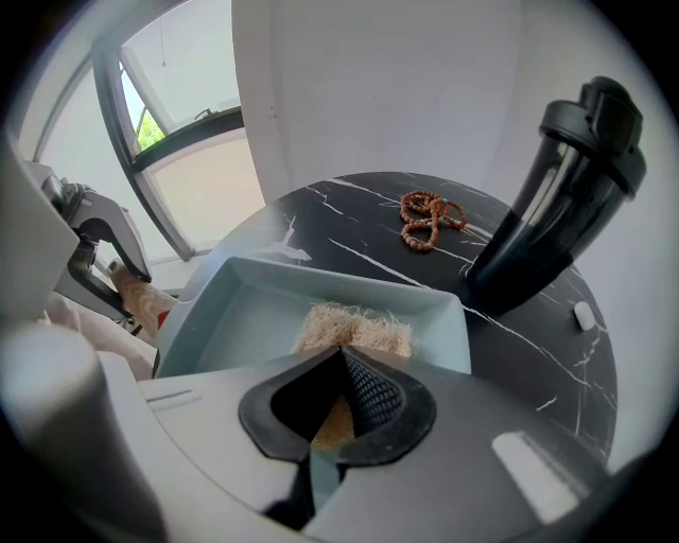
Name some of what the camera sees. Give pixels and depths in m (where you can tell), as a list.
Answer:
- pan (228, 319): 0.126 m
- black shaker bottle (569, 202)

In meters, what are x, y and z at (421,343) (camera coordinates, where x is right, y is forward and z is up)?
(0.064, 0.111, -0.058)

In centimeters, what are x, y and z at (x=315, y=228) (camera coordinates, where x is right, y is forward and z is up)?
(-3.3, 21.4, 5.6)

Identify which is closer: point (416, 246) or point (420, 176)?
point (416, 246)

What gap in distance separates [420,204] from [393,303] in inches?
8.27

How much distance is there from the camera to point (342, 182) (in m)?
0.315

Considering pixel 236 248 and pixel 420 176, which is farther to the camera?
pixel 420 176

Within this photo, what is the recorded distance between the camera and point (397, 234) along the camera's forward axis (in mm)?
204

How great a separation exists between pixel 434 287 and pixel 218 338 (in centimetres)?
21.3

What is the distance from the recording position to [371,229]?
212 millimetres

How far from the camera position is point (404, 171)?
57.0 cm

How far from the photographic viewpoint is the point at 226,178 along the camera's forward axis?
0.760 metres

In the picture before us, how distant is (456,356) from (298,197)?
1.012 feet

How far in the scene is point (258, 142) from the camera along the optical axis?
16.36 inches

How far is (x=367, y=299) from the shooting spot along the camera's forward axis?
13.0 cm

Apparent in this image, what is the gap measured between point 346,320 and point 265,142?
1.981 ft

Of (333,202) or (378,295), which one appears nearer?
(378,295)

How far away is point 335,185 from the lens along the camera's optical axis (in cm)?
30.7
